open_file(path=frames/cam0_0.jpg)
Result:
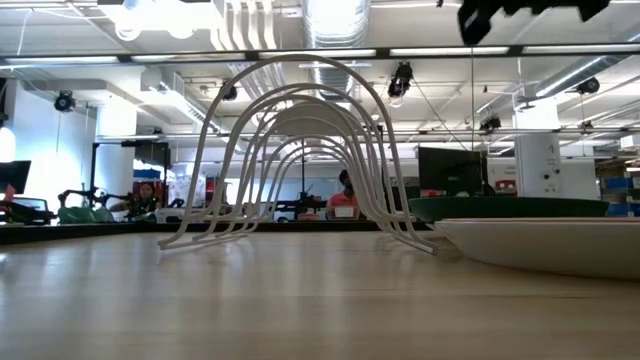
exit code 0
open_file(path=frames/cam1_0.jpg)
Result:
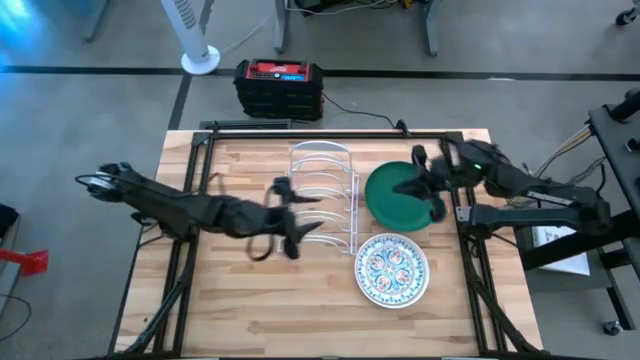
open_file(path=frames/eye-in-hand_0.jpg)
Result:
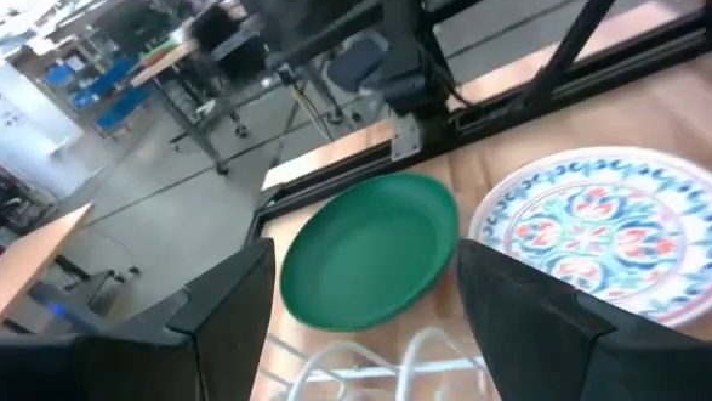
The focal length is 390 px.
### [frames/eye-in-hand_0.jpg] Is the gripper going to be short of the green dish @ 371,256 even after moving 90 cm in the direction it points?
No.

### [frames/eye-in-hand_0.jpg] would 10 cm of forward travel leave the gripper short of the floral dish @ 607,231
Yes.

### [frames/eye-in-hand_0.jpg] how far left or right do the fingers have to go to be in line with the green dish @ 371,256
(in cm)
4.4 right

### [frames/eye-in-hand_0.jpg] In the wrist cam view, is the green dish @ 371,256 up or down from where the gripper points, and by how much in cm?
21.5 down

